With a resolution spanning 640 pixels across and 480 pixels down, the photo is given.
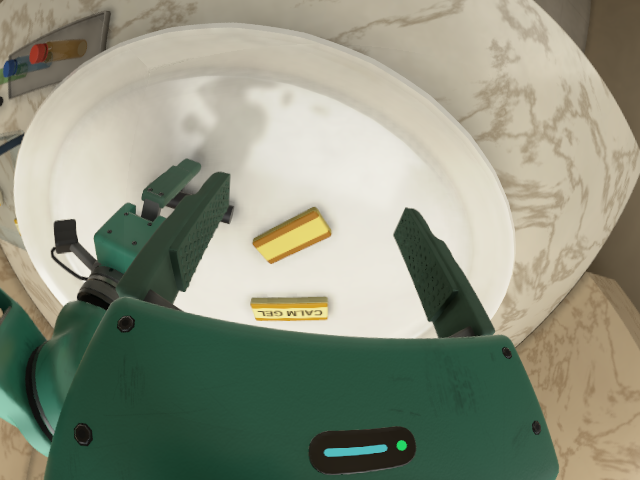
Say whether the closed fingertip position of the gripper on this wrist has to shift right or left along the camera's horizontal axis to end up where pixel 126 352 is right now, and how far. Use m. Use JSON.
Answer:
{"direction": "left", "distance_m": 0.035}

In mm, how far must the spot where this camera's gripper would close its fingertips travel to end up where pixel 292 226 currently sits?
166

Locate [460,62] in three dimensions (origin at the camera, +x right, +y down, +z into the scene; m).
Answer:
(0.162, -0.205, 0.205)

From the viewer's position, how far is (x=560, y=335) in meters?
0.494

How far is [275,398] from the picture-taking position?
36mm

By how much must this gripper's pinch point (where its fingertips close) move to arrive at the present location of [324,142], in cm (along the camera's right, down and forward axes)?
(0.6, -8.6, 11.4)

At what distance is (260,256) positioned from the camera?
0.351 m

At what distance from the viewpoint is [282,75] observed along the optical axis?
0.207 metres

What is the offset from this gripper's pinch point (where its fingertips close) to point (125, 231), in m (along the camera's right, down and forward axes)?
(-0.143, 0.014, 0.001)

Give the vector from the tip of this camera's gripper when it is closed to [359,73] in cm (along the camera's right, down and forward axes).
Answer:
(3.2, -10.9, 1.8)

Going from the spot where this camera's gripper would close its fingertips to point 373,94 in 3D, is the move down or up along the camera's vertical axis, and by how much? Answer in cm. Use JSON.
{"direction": "up", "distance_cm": 10.8}

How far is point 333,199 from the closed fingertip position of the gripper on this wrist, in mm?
160

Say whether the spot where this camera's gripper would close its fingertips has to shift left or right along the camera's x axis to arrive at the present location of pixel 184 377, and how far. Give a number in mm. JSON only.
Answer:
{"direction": "left", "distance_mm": 22}

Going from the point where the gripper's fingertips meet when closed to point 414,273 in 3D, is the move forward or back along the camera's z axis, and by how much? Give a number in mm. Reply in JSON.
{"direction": "back", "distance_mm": 21}

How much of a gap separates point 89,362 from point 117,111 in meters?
0.333

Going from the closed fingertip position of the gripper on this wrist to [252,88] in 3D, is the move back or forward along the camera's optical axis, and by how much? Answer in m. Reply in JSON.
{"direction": "forward", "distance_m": 0.074}

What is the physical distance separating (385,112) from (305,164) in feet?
0.347

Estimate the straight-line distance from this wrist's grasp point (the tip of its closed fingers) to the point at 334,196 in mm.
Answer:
158

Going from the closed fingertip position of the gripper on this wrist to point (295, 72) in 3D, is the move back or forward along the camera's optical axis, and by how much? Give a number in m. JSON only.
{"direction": "forward", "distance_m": 0.051}

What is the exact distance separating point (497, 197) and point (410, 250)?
0.171 meters
